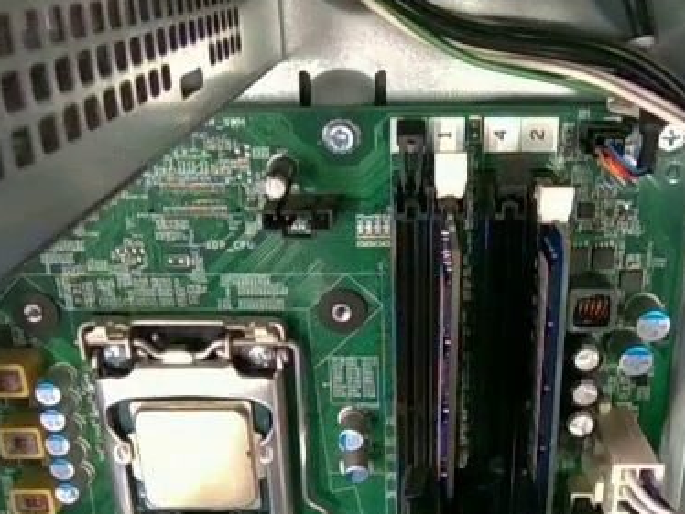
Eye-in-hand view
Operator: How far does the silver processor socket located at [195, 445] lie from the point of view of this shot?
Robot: 189 millimetres.
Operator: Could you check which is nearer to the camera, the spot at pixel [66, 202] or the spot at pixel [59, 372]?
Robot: The spot at pixel [66, 202].
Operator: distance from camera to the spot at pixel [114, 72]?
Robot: 74 millimetres.
